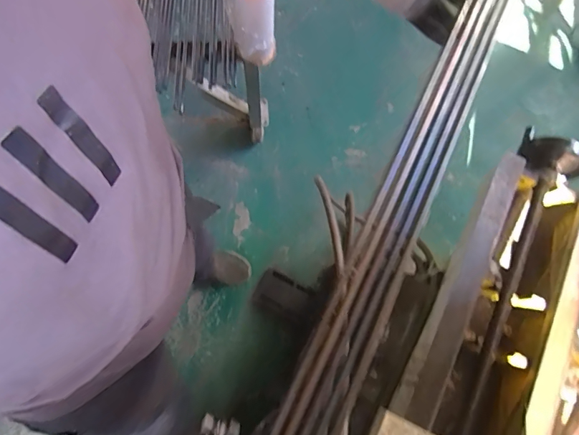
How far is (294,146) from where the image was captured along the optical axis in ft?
5.167

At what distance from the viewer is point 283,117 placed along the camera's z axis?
5.246ft

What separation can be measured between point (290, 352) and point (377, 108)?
957mm

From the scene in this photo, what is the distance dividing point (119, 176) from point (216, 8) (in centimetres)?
89.5

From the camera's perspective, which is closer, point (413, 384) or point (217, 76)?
point (413, 384)

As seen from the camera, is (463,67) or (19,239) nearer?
(19,239)

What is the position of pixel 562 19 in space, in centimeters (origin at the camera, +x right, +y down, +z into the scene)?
(117.5, -85.1, 176.7)

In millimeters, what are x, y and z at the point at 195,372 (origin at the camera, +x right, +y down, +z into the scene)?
(-300, 495, 1307)

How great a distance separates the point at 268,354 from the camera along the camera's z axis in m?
1.355

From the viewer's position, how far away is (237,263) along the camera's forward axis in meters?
1.459

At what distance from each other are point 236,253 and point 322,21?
1.011 metres

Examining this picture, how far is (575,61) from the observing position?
1.686m

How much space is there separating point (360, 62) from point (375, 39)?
10.9cm

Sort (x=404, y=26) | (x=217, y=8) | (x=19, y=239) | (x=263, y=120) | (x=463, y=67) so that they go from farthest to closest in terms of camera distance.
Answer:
(x=404, y=26), (x=263, y=120), (x=217, y=8), (x=463, y=67), (x=19, y=239)

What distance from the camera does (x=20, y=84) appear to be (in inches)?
7.68

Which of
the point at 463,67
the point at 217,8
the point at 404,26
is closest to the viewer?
the point at 463,67

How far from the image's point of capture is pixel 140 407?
733 millimetres

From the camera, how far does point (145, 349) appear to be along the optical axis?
1.405 ft

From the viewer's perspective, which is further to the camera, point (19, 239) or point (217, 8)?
point (217, 8)

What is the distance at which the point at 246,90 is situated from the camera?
1.287 m

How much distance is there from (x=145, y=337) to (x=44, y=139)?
26.8 cm

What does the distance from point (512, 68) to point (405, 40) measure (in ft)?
1.593

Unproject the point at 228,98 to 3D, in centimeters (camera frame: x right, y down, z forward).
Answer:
(-19.4, -37.6, 129.9)
